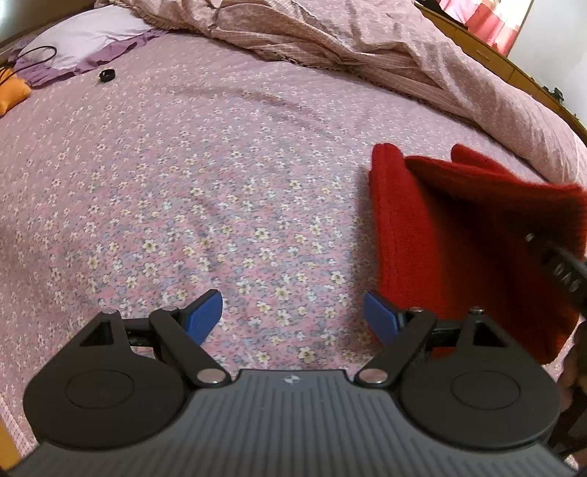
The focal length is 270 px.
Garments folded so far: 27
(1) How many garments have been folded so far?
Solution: 27 garments
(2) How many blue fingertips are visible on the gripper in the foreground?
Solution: There are two blue fingertips.
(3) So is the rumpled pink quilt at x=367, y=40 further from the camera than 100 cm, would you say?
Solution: nope
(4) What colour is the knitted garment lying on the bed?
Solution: red
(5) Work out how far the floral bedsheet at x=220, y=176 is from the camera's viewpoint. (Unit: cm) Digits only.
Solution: 25.3
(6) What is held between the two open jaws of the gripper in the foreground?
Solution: nothing
